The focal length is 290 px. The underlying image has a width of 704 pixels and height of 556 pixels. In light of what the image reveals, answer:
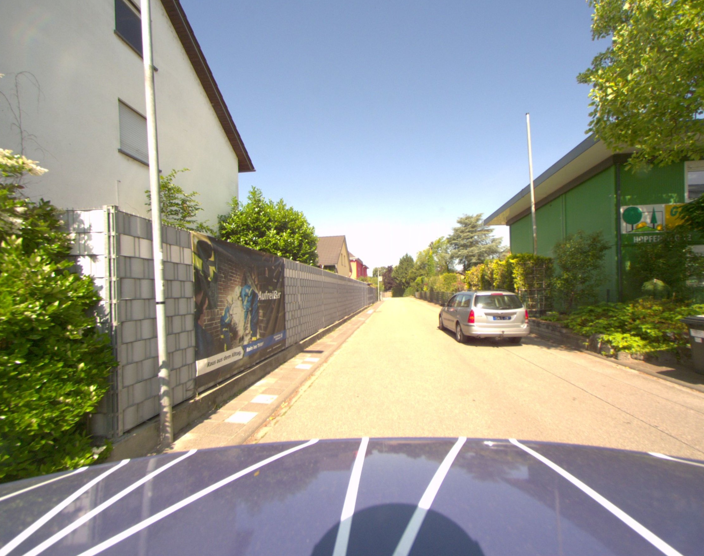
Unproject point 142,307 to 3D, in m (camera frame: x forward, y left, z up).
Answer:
(2.96, 2.08, -0.30)

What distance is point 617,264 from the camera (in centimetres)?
932

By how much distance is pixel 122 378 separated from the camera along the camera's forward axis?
107 inches

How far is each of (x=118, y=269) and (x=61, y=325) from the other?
60 cm

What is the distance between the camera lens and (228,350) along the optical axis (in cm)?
436

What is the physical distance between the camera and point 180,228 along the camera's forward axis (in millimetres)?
7803

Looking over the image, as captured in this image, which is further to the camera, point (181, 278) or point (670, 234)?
point (670, 234)

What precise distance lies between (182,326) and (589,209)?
13.8 m

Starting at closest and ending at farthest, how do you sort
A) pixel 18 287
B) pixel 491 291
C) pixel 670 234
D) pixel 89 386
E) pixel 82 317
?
1. pixel 18 287
2. pixel 89 386
3. pixel 82 317
4. pixel 670 234
5. pixel 491 291

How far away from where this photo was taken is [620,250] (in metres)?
9.28

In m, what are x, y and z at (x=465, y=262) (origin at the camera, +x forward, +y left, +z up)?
(58.91, -23.69, 3.08)

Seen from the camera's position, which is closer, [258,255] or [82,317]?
[82,317]

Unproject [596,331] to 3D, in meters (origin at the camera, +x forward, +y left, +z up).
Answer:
(7.10, -6.40, -1.40)

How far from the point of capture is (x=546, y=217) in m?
13.9

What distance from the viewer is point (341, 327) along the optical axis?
1296cm

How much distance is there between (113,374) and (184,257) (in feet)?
4.85

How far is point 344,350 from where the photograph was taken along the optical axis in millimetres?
8479

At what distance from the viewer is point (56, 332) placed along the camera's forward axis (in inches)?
84.4

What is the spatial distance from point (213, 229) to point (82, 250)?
8.80m

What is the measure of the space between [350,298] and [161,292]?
507 inches

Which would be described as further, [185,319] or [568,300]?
[568,300]

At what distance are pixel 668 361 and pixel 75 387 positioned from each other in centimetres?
872

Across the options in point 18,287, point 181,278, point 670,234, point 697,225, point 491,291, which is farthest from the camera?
point 491,291
